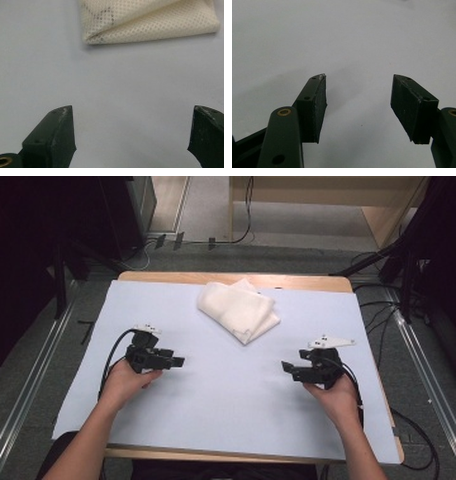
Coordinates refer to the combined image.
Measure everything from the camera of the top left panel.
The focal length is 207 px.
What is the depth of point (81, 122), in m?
0.175
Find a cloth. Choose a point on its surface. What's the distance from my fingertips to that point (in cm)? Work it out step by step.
Where the fingertips would meet: pixel (137, 125), depth ≈ 11.2 cm
Cloth: pixel (151, 18), depth ≈ 21.3 cm
Ahead = object depth − fingertip depth = 21.3 − 11.2 = 10.1 cm
Right of the fingertips ≈ 2.3 cm
Down from the fingertips ≈ -10.5 cm
Total distance = √(ahead² + right² + down²) = √(10.1² + 2.3² + (-10.5)²) = 14.7 cm
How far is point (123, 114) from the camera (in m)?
0.175
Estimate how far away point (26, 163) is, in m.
0.068
